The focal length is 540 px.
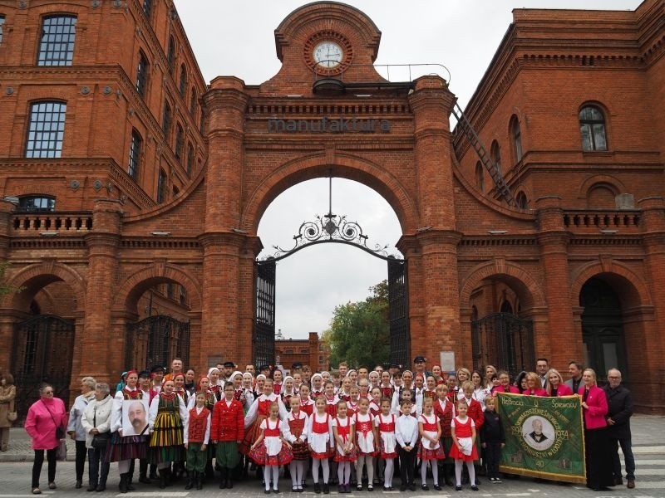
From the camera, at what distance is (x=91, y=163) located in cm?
2314

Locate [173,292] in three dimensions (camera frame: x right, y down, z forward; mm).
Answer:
(-9539, 2615, 32312)

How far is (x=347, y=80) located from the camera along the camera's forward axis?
65.3ft

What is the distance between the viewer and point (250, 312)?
17.7 meters

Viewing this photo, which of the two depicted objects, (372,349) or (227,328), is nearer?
(227,328)

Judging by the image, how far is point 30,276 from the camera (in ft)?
57.2

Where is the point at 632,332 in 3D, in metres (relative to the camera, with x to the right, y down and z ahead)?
(10.30, 2.86, 18.48)

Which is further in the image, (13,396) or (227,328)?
(227,328)

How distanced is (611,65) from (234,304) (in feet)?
64.5

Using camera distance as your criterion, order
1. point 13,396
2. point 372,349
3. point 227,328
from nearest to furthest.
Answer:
point 13,396 → point 227,328 → point 372,349

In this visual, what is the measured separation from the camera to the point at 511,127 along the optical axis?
83.6ft

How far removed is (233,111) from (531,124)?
1309 centimetres

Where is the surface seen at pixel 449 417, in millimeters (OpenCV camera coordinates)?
(2044, 2961, 9438)

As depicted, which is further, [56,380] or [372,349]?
[372,349]

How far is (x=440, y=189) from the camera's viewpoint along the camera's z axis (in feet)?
59.2

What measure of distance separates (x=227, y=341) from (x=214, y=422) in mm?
7681

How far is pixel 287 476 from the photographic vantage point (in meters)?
10.2

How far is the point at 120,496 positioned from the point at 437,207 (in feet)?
41.6

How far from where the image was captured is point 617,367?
19.0 m

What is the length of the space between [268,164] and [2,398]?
10.5 metres

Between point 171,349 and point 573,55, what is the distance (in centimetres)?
2213

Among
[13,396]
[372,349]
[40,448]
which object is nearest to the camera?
[40,448]

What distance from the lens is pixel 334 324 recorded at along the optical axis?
5288cm
